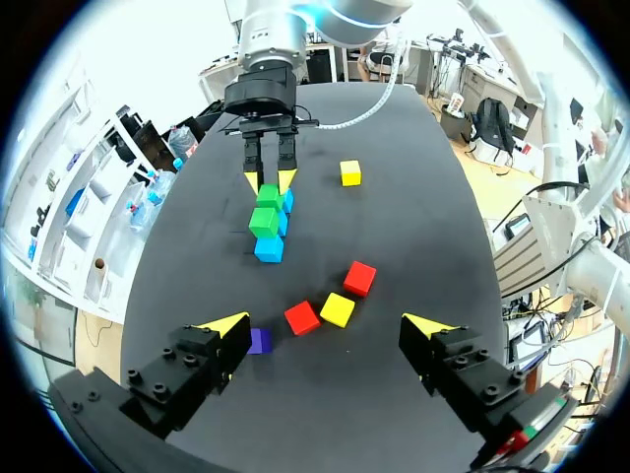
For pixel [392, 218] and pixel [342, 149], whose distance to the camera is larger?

pixel [342, 149]

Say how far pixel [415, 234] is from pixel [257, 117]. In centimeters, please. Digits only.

27.7

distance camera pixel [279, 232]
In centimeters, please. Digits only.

29.2

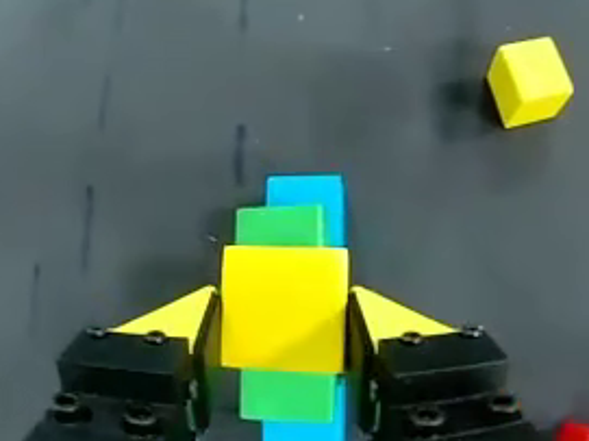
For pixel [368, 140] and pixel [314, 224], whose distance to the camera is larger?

pixel [368, 140]

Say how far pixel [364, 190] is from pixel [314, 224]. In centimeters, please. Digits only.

6.8

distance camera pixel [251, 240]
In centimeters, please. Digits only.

15.2

